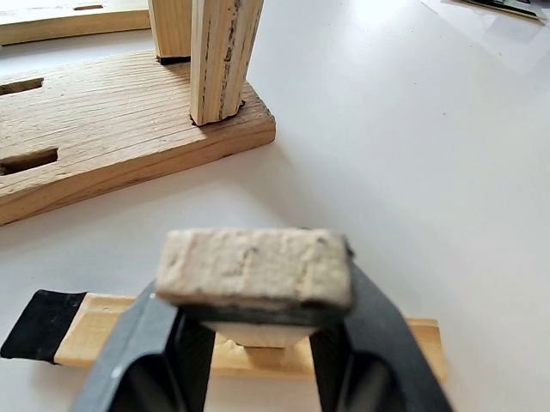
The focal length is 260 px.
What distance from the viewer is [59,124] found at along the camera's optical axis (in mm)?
185

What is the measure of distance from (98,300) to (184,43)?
228mm

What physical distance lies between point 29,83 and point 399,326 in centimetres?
29.8

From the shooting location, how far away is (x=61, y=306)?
0.128 metres

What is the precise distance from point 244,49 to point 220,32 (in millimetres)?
20

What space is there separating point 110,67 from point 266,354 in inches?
10.22

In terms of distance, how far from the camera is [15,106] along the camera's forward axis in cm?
18.8

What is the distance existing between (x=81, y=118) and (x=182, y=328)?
0.653 feet

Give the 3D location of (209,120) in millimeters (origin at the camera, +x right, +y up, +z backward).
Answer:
(-47, 78, -202)

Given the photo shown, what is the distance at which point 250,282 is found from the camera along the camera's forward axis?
5.5 cm

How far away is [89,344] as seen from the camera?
120 millimetres

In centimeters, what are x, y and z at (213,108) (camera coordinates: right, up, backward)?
(-4.2, 8.4, -19.4)

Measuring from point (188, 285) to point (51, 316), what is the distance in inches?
4.58

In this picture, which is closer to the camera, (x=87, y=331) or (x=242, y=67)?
(x=87, y=331)

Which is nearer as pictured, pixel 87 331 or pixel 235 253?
pixel 235 253

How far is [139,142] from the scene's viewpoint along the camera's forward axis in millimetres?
185

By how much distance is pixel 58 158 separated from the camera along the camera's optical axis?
170 millimetres

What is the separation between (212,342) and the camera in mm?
86

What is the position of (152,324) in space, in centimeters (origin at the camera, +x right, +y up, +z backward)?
(-2.8, -2.5, -6.3)

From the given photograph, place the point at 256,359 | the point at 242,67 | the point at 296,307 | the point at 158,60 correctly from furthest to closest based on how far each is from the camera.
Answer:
1. the point at 158,60
2. the point at 242,67
3. the point at 256,359
4. the point at 296,307

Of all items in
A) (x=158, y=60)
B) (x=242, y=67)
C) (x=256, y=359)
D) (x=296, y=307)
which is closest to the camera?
(x=296, y=307)

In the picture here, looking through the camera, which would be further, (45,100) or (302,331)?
(45,100)

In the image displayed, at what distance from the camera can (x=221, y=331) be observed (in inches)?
3.32
